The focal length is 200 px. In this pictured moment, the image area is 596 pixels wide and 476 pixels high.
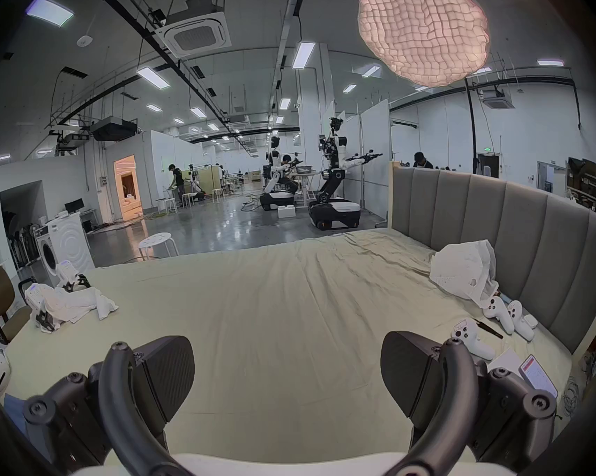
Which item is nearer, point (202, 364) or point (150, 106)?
point (202, 364)

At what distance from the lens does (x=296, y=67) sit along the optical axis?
3559 millimetres

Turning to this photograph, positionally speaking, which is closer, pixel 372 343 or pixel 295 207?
pixel 372 343

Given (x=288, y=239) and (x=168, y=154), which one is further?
(x=168, y=154)

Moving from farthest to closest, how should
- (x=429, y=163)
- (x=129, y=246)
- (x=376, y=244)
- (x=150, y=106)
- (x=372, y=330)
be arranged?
(x=150, y=106)
(x=429, y=163)
(x=129, y=246)
(x=376, y=244)
(x=372, y=330)

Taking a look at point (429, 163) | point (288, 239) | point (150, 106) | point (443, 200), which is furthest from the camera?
point (150, 106)

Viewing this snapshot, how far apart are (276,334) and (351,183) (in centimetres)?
379.5

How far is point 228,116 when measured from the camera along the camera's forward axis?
6.281m

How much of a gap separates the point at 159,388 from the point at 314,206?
2629 millimetres

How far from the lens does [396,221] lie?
1002 millimetres

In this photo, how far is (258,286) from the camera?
62.0 cm

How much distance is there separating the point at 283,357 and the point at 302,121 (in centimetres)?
609.9

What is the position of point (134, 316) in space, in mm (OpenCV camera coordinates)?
(-512, 245, 449)

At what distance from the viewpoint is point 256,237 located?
2616 millimetres

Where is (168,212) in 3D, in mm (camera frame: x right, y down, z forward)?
(-3879, -793, 5080)

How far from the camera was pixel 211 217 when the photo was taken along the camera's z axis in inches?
156.31

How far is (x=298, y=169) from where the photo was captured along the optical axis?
393.7 centimetres

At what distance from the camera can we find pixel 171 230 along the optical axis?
339.0 cm

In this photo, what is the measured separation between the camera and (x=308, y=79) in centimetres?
474.3

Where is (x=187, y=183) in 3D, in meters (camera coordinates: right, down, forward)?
(-3.657, -1.832, 5.785)

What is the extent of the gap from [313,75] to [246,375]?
22.384 feet

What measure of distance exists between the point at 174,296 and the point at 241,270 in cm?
27.0

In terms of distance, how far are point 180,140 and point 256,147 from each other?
9.484ft
